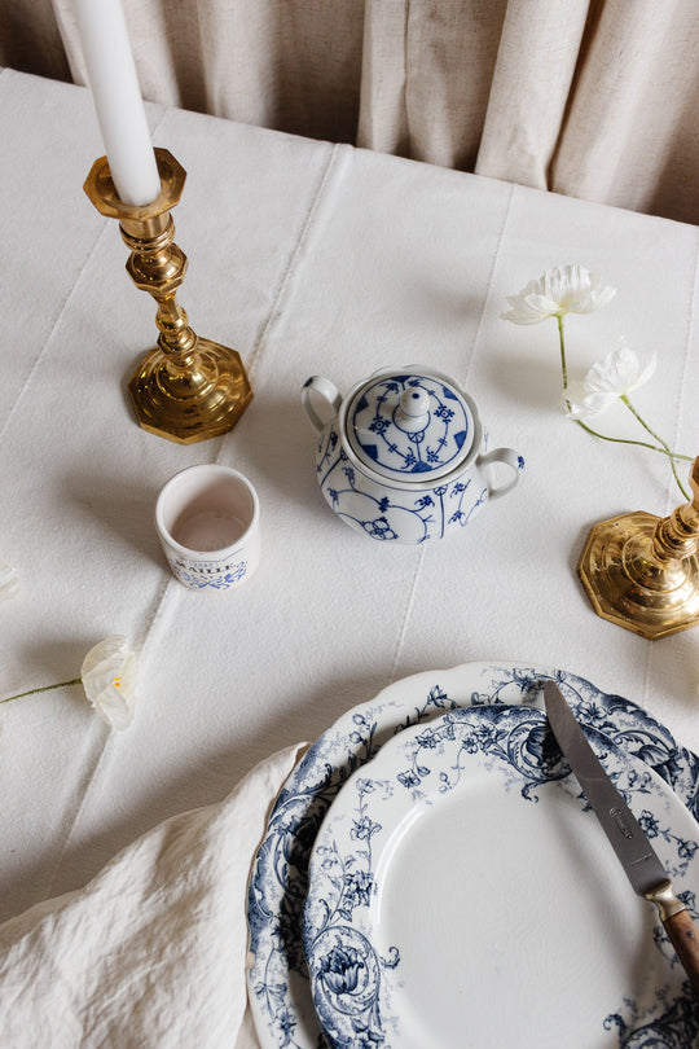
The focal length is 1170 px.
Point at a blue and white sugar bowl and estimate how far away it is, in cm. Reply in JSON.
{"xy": [403, 455], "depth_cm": 69.9}
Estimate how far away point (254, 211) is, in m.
0.914
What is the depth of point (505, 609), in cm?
76.1
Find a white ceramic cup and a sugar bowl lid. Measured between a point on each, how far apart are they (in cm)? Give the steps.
White ceramic cup: at (210, 527), depth ≈ 76.5 cm
Sugar bowl lid: at (410, 425), depth ≈ 69.8 cm
Difference in the image plane ≈ 14.2 cm
Depth difference = 76.5 - 69.8 = 6.7 cm
Straight-line distance = √(difference in the image plane² + depth difference²) = √(14.2² + 6.7²) = 15.7 cm
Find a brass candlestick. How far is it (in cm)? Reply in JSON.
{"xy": [180, 358], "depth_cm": 79.3}
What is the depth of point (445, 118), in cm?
98.2
